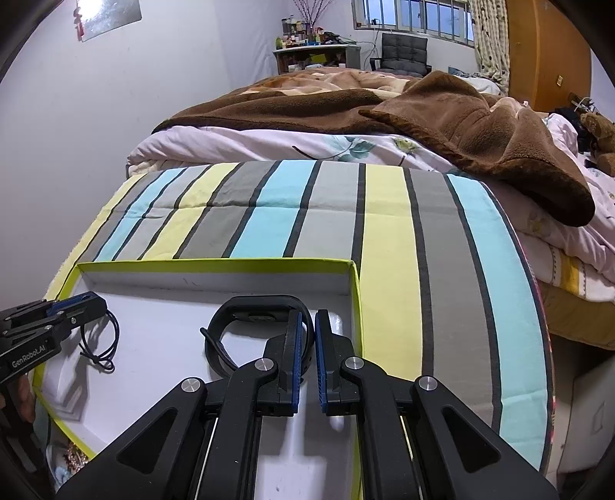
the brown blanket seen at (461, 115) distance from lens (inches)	13.4
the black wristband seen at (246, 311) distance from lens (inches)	5.2
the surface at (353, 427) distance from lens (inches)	3.9
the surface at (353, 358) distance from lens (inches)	3.0
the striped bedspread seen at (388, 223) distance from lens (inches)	7.5
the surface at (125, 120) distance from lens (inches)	31.8
